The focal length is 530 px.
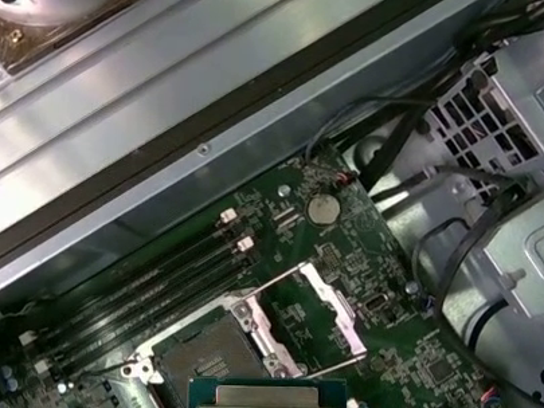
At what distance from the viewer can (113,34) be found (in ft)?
1.249

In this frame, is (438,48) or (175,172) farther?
(438,48)

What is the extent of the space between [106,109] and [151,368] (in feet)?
0.599

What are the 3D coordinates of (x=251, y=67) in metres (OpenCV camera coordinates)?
(-0.015, -0.096, 0.380)

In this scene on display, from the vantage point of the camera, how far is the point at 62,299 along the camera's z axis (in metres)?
0.330

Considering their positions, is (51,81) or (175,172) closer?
(175,172)

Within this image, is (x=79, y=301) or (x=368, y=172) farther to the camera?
(x=368, y=172)

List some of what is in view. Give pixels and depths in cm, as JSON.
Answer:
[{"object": "cpu cover", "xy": [313, 318], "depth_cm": 33.9}]

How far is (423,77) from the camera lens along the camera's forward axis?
35.6 centimetres

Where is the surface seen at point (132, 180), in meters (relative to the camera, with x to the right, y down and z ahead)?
(-0.052, -0.009, 0.196)

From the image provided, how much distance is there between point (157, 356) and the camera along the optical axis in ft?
1.074

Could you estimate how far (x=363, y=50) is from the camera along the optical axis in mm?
209

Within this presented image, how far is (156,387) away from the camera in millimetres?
326

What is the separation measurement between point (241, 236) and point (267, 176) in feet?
0.142

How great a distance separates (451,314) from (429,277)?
2.9 centimetres

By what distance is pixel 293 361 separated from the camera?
1.059ft

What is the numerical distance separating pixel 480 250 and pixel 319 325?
0.366 ft

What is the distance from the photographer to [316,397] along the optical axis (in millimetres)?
156
